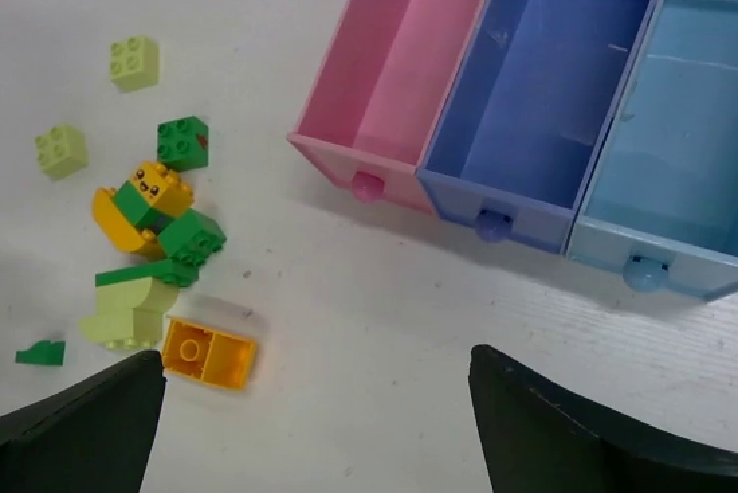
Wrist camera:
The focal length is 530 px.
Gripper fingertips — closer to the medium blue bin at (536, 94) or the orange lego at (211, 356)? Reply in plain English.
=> Should be the orange lego.
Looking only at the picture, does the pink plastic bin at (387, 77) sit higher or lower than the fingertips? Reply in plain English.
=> The pink plastic bin at (387, 77) is higher in the picture.
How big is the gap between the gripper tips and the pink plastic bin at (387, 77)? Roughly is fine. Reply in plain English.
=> About 26 cm from the pink plastic bin at (387, 77).
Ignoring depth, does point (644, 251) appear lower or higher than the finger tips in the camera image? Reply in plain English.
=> In the camera image, point (644, 251) appears higher than the finger tips.
